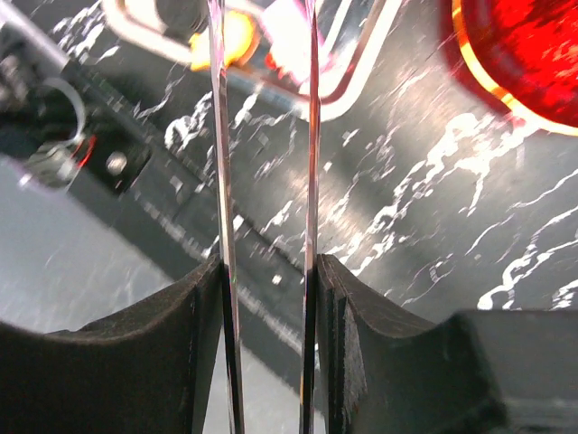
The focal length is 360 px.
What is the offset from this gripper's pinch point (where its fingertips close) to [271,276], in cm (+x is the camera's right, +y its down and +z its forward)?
(-1.2, 4.4, 24.1)

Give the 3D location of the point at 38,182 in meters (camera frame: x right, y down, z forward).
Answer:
(-0.296, -0.045, 0.414)

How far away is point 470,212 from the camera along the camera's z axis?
331 mm

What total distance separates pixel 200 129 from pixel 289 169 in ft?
0.326

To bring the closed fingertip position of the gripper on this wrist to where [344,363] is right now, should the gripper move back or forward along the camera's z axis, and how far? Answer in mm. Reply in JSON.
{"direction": "back", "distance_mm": 64}

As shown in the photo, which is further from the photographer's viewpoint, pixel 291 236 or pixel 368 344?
pixel 291 236

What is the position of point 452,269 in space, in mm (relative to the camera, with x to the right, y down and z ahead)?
(160, 49, 349)

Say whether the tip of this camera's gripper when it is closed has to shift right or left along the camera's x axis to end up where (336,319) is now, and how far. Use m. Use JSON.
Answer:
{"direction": "right", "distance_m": 0.021}

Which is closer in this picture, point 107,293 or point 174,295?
point 174,295

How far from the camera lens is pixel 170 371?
2.92 inches

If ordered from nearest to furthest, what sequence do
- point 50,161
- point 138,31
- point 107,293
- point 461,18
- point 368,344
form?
point 368,344 < point 461,18 < point 138,31 < point 50,161 < point 107,293

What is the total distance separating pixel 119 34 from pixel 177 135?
110 millimetres

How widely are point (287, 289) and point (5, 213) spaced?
0.362 m

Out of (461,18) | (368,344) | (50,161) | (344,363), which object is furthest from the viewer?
(50,161)

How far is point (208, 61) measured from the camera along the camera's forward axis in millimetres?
319

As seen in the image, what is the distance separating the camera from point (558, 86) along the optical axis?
0.954ft

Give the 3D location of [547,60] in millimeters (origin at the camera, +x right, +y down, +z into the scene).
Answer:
(211, -131, 287)

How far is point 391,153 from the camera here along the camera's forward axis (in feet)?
1.084

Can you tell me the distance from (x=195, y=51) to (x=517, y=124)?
290mm

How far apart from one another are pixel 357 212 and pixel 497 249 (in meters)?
0.137

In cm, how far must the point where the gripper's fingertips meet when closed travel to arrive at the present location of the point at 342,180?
21.2

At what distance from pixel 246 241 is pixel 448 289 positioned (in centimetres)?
21.4

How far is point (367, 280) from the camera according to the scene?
0.369 metres

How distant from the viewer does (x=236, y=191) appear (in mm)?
369

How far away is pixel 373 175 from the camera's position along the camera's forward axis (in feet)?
1.112

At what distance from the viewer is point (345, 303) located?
0.298 feet

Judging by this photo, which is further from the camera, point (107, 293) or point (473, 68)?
point (107, 293)
